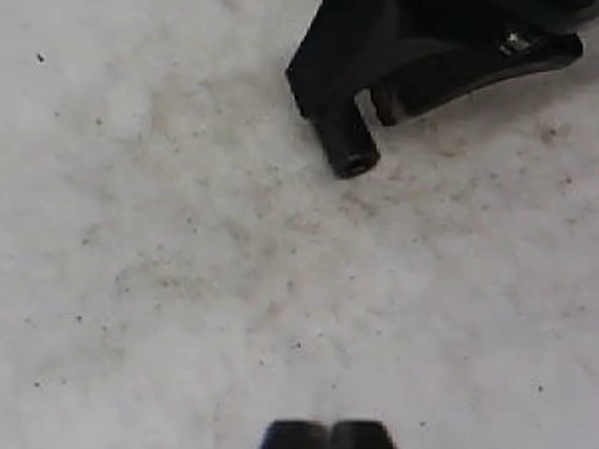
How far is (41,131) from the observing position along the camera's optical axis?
1.125ft

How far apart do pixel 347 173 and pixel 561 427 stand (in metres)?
0.12

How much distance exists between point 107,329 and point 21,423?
39 mm

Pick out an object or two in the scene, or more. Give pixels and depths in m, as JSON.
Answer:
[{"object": "sleeve", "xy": [351, 149], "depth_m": 0.348}]

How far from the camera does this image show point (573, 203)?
37.7 cm

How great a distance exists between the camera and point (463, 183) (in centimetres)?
37.1

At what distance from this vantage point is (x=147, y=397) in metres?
0.31

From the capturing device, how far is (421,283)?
34.7 centimetres

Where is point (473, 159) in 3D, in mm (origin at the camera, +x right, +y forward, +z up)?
(67, 377, 25)

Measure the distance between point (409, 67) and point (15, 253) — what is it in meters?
0.14

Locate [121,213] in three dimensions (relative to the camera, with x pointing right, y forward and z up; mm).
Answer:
(-60, 335, 4)

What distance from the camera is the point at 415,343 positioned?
13.25 inches

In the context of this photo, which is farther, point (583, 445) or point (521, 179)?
point (521, 179)

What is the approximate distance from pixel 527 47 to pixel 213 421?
0.15 m

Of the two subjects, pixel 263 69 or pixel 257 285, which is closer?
pixel 257 285

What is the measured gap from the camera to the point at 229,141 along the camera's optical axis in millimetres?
357

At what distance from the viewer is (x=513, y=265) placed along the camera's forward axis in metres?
0.36
